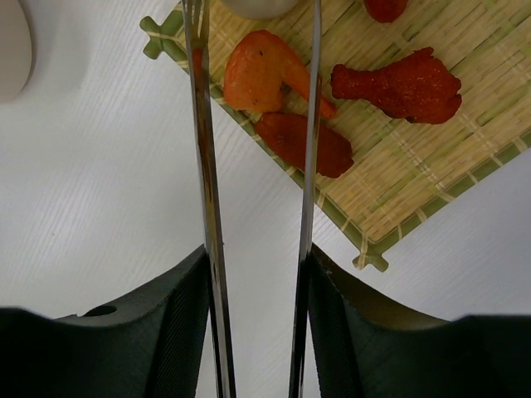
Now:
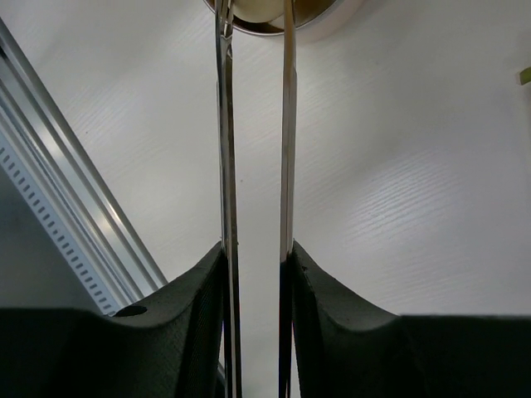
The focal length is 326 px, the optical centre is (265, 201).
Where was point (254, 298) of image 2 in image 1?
hidden
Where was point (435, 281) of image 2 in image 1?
[240, 254]
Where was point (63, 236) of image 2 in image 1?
out of view
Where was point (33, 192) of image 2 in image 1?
out of view
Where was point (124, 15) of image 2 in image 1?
out of view
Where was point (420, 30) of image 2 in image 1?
[87, 47]
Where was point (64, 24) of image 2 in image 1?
out of view
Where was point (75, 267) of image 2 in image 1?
out of view
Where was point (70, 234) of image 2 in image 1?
out of view
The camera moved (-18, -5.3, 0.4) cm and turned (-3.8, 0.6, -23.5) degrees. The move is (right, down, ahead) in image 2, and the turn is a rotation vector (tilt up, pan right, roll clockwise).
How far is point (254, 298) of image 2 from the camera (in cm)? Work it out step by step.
Same point in image 1: hidden, so can't triangulate
Estimated depth ≈ 34.8 cm
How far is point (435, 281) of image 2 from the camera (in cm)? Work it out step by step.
Same point in image 1: (240, 254)
Lens distortion: small
With the camera's turn undone = (240, 254) rotated by (3.8, -0.6, 23.5) degrees = (222, 218)
Shift in x = 222 − 435 = -213 px
Pixels from centre = 222 − 265 = -43 px
Depth = (focal length × move right − pixels from centre × move ahead) ÷ shift = (326 × (-18) − (-43) × 0.4) ÷ (-213) = (-5868 − (-17.2)) ÷ (-213) = -5850.8 ÷ (-213) = 27.5 cm
